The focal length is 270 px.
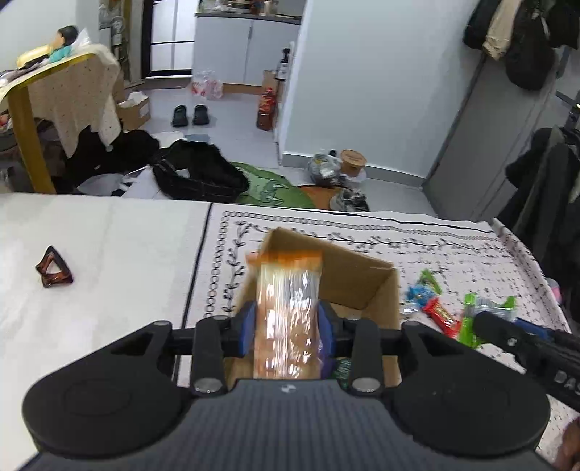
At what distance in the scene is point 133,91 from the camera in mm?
2061

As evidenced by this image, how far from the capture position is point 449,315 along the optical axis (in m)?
0.350

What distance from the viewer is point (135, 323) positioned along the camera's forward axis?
0.943 ft

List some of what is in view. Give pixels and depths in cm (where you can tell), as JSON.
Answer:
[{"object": "brown hair clip", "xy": [53, 272]}, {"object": "open cardboard box", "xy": [358, 278], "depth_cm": 31.8}, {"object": "orange biscuit packet", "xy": [288, 315], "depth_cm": 13.4}]

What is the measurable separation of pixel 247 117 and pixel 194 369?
197.0 cm

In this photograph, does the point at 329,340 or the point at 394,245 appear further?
the point at 394,245

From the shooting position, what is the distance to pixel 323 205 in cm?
122.9

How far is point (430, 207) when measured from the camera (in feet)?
4.733

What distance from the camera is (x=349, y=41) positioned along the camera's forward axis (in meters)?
0.964

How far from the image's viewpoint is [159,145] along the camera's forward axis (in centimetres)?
124.4

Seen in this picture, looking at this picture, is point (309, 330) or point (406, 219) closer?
point (309, 330)

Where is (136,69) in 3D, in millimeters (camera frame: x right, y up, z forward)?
(-1650, 1881, 2148)

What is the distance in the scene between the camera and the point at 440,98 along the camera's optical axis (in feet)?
3.717

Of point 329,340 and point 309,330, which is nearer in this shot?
point 329,340

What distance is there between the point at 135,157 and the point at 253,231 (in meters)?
1.014

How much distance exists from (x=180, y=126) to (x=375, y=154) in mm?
1253

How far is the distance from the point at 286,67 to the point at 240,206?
4.095ft

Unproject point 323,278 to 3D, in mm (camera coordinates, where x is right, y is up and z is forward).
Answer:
(45, -45, 332)
